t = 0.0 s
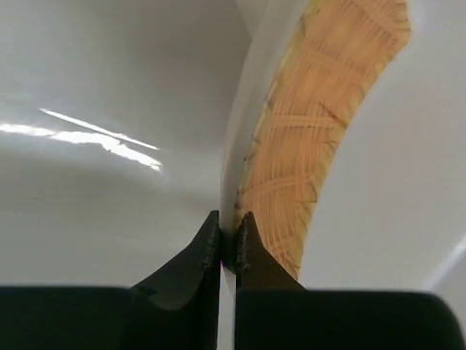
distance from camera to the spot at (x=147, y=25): 183 millimetres
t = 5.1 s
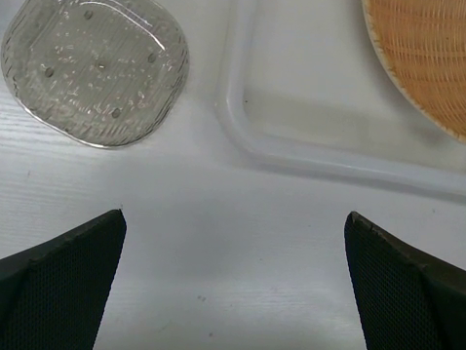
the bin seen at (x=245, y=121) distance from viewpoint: 265 millimetres
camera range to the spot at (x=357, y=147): 432 millimetres
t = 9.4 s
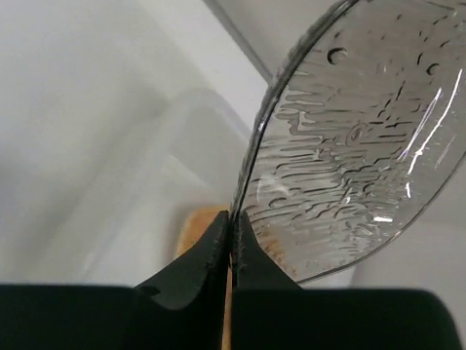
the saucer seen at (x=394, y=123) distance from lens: 140 millimetres
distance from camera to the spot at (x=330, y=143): 138 millimetres
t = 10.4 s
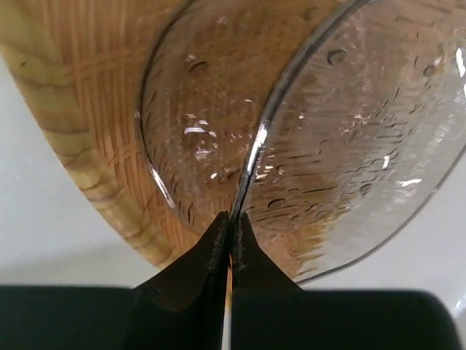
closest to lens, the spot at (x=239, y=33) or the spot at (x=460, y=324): the spot at (x=239, y=33)
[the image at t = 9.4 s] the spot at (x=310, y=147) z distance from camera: 136 millimetres
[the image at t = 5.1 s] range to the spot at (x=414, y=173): 309 millimetres
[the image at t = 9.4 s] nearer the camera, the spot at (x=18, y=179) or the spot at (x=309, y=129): the spot at (x=309, y=129)
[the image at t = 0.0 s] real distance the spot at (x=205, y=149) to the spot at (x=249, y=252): 157 millimetres
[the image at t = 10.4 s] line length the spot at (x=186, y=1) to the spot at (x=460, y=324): 685 millimetres
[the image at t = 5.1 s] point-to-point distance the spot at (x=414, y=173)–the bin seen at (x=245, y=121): 152 millimetres
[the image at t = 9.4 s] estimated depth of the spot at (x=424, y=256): 867 millimetres
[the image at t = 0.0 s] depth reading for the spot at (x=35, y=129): 183 millimetres
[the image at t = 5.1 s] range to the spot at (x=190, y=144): 378 millimetres
